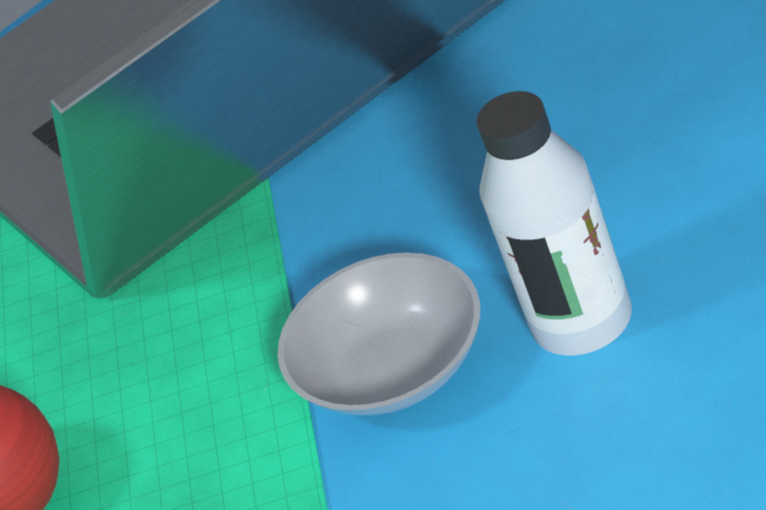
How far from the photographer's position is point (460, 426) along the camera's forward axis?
3.456 ft

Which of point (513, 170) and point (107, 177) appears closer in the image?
point (513, 170)

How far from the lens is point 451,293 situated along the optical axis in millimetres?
1092

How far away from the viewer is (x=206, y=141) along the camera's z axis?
111.9cm

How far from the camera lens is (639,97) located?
117.8 centimetres

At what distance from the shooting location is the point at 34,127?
1.291 meters

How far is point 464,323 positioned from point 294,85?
15.7 cm

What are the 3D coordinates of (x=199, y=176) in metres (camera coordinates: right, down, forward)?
(-0.092, -0.039, 1.150)

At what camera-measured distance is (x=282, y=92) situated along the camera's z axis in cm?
113.9

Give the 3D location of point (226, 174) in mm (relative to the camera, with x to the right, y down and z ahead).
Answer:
(-80, -41, 1174)

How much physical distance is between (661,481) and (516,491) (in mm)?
65

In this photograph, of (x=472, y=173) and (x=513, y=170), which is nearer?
(x=513, y=170)

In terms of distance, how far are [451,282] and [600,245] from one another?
0.090 metres

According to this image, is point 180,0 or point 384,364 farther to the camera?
point 180,0

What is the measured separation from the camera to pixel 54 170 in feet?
4.123

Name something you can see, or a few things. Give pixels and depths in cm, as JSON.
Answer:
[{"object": "bowl", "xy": [380, 334], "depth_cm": 110.6}]

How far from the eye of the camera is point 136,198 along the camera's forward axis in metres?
1.112

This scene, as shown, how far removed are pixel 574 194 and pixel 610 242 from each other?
0.164ft
